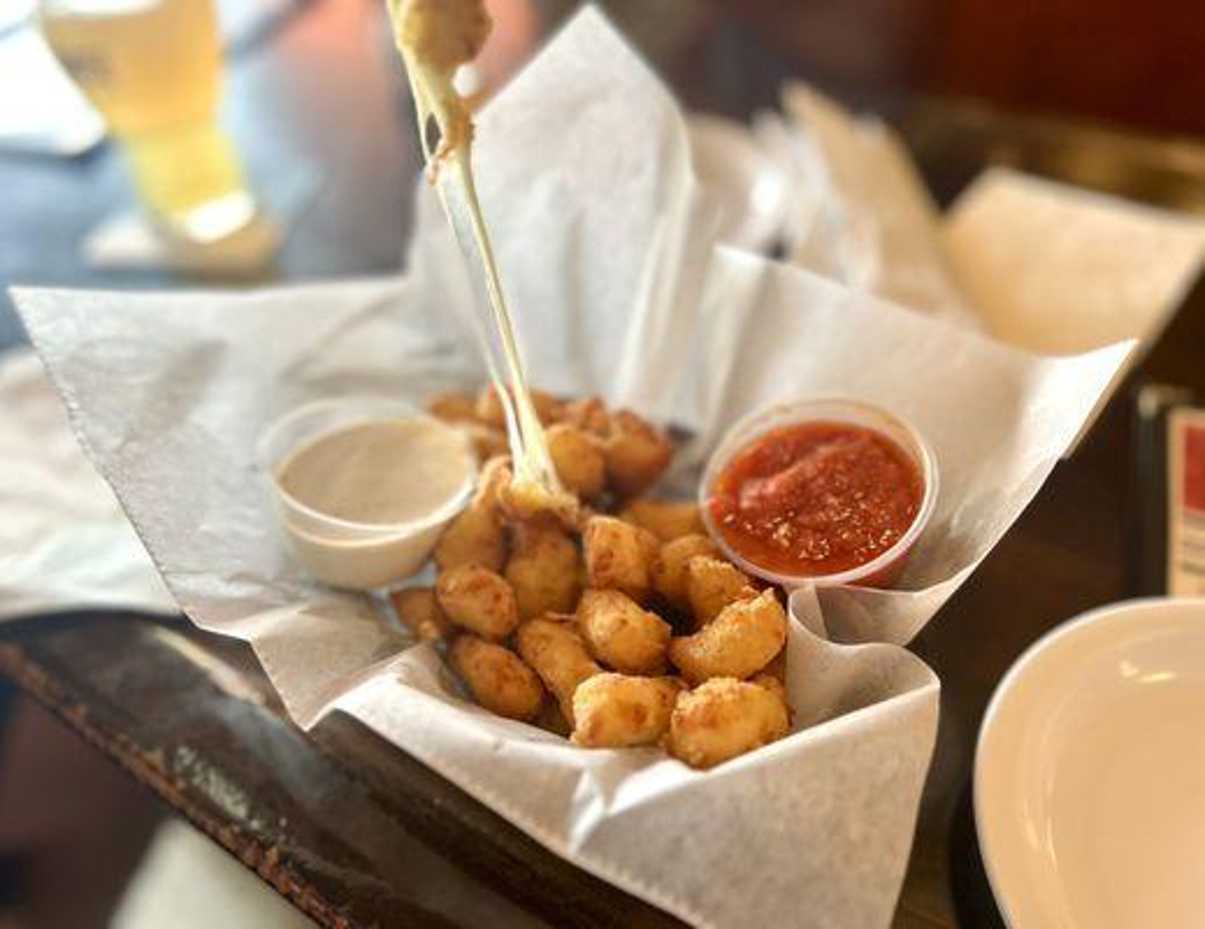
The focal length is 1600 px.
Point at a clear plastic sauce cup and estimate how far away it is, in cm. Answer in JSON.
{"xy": [830, 414], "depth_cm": 48.2}
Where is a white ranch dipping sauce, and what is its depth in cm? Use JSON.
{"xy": [372, 498], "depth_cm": 48.7}
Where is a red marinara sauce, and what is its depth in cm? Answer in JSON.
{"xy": [816, 498], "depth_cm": 46.3}
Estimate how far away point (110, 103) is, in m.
0.604
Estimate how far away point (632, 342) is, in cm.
53.1
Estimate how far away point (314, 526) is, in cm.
46.9
